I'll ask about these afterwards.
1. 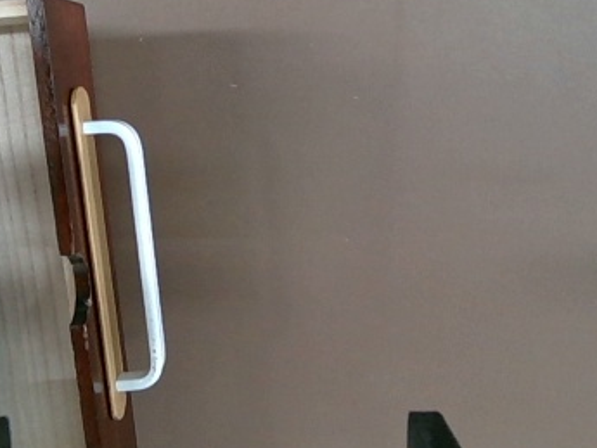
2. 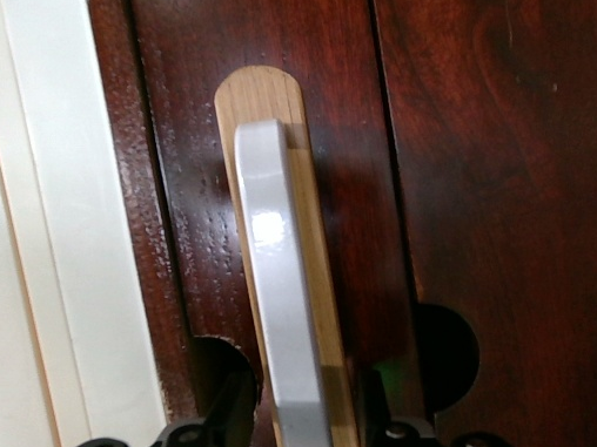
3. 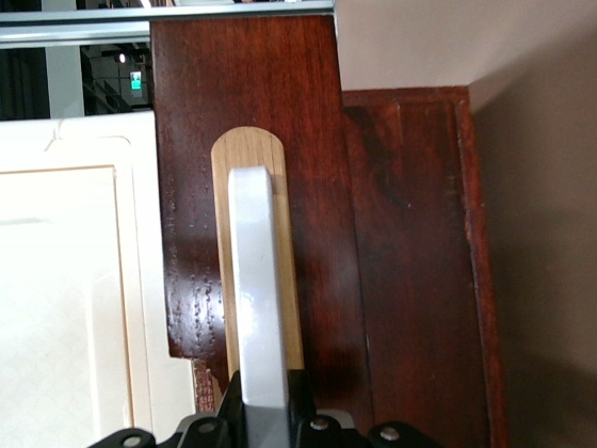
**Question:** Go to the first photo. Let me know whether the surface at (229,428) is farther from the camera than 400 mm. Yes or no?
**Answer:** yes

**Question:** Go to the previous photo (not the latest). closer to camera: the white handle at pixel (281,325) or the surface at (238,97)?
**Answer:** the white handle at pixel (281,325)

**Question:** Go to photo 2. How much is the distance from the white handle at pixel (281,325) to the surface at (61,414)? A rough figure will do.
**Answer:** 101 mm

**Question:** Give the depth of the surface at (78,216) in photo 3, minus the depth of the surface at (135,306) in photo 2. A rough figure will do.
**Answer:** 104 mm

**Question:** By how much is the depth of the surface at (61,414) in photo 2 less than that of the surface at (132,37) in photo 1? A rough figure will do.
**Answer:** 336 mm

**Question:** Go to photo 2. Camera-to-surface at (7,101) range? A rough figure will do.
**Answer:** 161 mm

